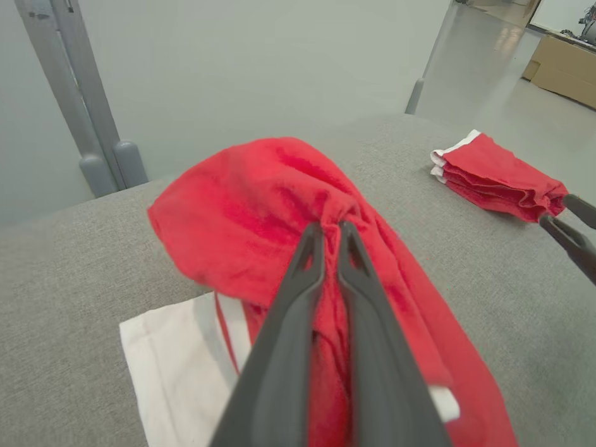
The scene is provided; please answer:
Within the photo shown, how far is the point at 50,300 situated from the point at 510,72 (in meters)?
3.021

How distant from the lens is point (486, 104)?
1823 millimetres

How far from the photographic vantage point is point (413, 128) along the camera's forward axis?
21.22 inches

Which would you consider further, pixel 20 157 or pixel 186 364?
pixel 20 157

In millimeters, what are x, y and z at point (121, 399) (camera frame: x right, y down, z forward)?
(-115, 115, 207)

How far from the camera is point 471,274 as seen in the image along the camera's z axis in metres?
0.313

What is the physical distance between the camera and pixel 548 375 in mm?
258

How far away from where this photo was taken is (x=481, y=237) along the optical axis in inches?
13.95

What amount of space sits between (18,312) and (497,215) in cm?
50.3

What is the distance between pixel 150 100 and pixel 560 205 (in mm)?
692

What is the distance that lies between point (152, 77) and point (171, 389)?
0.544 m

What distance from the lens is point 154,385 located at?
0.213 metres

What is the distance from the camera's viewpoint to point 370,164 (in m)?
0.429

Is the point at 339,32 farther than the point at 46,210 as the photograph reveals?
Yes

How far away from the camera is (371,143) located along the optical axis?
477 millimetres

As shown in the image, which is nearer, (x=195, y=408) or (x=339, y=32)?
(x=195, y=408)

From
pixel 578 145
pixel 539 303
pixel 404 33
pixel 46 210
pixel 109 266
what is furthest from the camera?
pixel 578 145

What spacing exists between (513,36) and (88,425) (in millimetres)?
4419

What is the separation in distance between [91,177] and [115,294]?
17.36 inches

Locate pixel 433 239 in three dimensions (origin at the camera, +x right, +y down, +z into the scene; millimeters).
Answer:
(153, 18, 340)

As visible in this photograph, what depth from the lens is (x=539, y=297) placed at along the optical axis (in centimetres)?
31.0

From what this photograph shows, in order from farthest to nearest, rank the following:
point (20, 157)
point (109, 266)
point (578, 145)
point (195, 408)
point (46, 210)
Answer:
point (578, 145), point (46, 210), point (20, 157), point (109, 266), point (195, 408)

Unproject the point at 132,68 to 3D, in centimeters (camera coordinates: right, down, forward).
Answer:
(-28.5, -26.8, 53.3)
